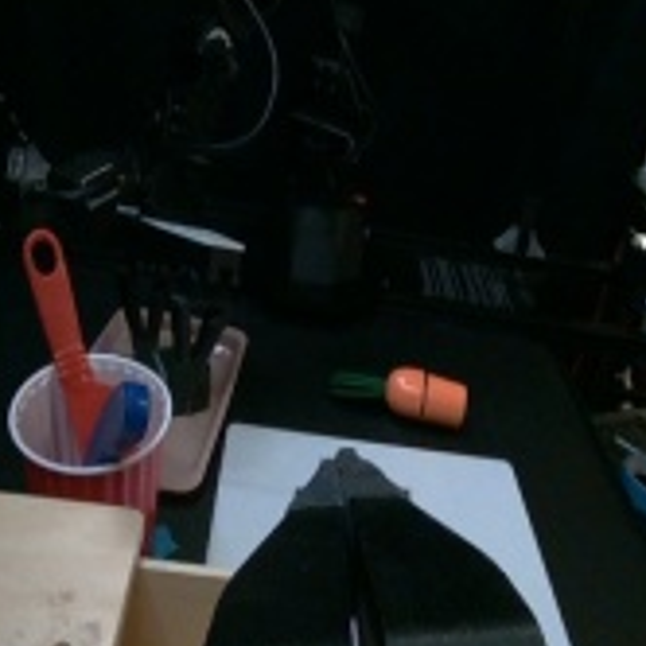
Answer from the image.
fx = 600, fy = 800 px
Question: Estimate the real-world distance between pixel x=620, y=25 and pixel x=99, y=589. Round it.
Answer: Roughly 32 in.

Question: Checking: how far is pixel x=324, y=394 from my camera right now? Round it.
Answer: Roughly 23 in.

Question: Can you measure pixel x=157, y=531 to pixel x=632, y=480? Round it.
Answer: Roughly 25 in.

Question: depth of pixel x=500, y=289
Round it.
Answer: Roughly 32 in.

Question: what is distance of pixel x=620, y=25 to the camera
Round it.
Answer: Roughly 32 in.

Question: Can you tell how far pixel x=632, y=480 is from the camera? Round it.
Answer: Roughly 31 in.

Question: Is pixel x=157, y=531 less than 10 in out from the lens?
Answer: No.

